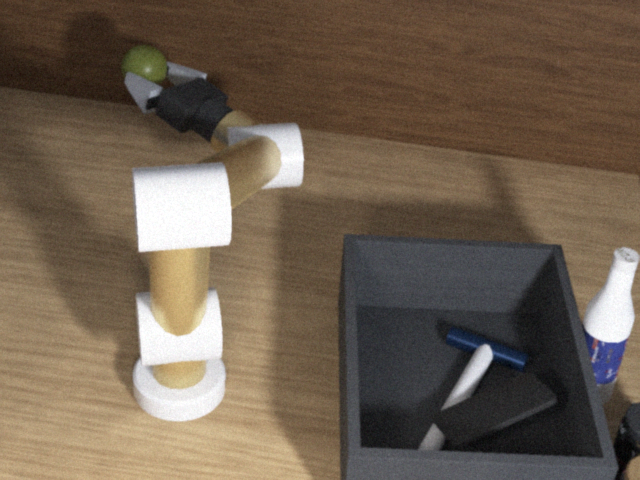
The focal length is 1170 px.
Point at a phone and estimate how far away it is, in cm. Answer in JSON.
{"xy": [493, 409], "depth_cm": 145.2}
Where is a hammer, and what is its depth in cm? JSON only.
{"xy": [473, 372], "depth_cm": 153.9}
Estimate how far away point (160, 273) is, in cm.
131.9
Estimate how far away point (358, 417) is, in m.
1.34
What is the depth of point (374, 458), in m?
1.29
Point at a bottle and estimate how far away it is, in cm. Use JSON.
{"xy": [611, 321], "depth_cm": 145.5}
